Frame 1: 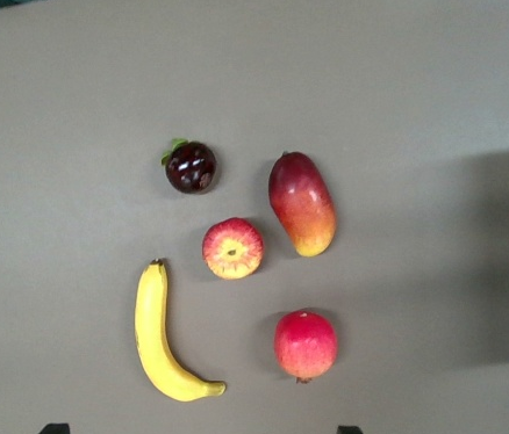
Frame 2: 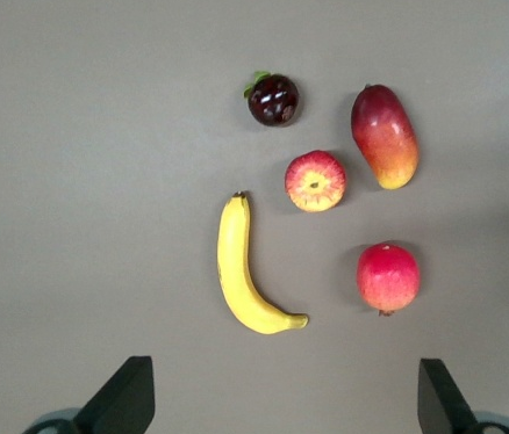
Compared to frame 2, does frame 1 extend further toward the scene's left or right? Right
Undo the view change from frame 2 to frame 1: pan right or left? Left
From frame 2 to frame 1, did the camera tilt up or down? Up
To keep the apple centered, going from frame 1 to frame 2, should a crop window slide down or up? Up
